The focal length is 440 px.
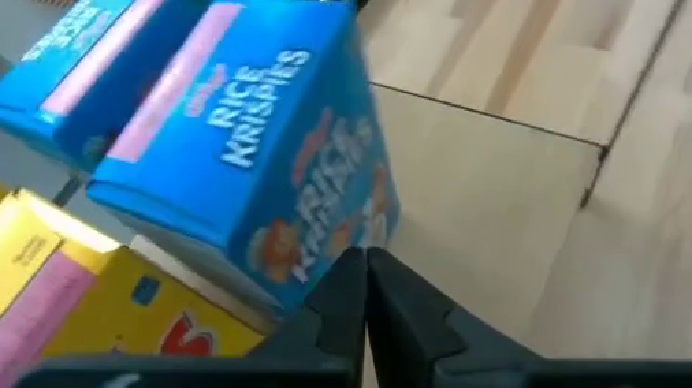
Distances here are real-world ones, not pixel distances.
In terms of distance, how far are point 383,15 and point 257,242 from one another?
0.300m

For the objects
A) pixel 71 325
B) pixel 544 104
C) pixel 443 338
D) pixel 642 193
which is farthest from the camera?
pixel 544 104

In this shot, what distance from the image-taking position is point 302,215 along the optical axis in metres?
0.119

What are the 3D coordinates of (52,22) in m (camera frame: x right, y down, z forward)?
(-1.519, -0.890, 2.212)

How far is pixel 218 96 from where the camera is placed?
109mm

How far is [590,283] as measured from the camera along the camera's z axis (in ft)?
0.731

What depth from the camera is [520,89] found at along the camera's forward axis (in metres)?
0.290

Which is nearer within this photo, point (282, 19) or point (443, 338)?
point (443, 338)

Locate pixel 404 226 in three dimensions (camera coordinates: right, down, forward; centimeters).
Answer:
(2.7, 1.5, 21.0)

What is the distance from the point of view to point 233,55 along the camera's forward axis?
0.115m

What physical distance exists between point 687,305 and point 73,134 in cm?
25.8

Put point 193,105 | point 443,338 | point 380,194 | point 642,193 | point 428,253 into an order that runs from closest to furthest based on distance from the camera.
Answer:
point 443,338
point 193,105
point 380,194
point 428,253
point 642,193

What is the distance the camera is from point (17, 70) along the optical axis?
0.132 meters

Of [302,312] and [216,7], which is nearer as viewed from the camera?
[302,312]

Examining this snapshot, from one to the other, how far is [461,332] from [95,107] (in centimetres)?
11.3

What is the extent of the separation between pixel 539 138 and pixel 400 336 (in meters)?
0.172

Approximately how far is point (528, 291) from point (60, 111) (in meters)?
0.178

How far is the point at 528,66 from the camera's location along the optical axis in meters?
0.297

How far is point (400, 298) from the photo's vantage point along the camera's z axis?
0.255 ft

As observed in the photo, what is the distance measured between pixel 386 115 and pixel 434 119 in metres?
0.026

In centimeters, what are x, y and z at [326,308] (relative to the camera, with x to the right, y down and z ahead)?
(-0.3, 1.9, 7.2)

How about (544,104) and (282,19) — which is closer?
(282,19)

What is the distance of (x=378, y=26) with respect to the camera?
13.78 inches
